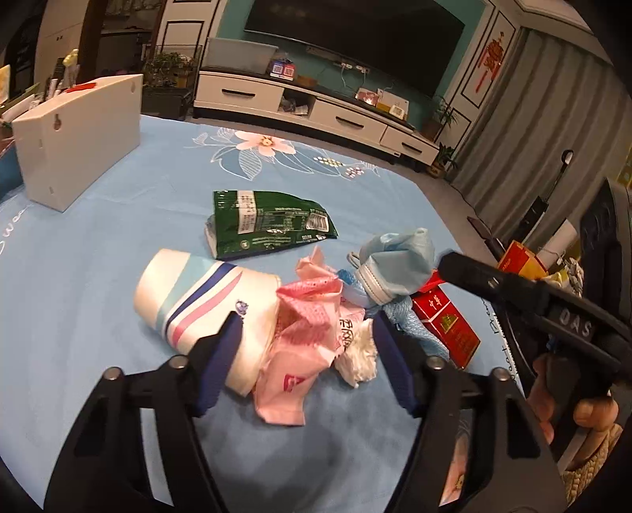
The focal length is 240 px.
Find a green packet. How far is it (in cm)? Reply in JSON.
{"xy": [249, 223], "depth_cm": 20.1}
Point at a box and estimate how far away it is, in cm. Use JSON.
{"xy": [433, 307], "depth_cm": 21.5}
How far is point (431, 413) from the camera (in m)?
0.050
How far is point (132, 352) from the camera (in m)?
0.125
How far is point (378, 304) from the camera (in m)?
0.179
